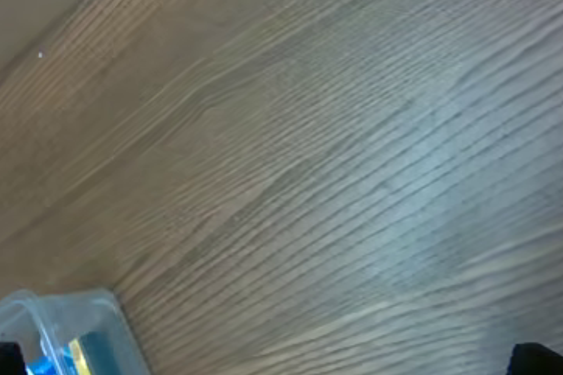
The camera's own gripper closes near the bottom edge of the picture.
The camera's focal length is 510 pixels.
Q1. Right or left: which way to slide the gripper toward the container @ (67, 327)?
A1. left

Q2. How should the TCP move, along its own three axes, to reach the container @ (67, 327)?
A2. 6.3 inches to the left, 8.2 inches down, 10.2 inches forward

